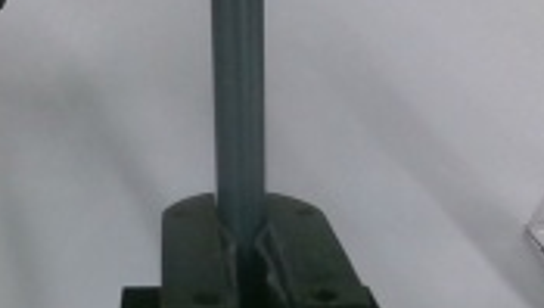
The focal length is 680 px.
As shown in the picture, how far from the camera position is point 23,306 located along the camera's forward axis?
0.680 ft

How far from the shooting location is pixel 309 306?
0.243 ft

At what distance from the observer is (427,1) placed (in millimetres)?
406

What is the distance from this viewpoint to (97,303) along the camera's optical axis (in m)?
0.213

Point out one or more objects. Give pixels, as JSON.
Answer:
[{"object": "brush", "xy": [237, 42]}]

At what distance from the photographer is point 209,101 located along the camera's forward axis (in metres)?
0.305

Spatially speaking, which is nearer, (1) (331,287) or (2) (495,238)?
(1) (331,287)

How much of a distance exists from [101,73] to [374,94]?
128 mm

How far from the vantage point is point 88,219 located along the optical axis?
0.240 m

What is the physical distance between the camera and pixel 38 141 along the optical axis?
0.267m

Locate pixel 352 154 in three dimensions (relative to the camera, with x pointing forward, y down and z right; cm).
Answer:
(29.2, 0.1, 3.3)

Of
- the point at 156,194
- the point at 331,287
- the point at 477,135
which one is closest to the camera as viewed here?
the point at 331,287

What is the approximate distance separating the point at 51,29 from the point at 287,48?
4.66 inches

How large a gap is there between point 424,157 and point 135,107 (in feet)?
0.412

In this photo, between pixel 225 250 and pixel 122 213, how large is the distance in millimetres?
162

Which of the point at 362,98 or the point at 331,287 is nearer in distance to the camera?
the point at 331,287

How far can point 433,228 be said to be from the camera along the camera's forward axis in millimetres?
266

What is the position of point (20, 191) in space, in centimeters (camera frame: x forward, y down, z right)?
(24.5, 1.4, -9.5)
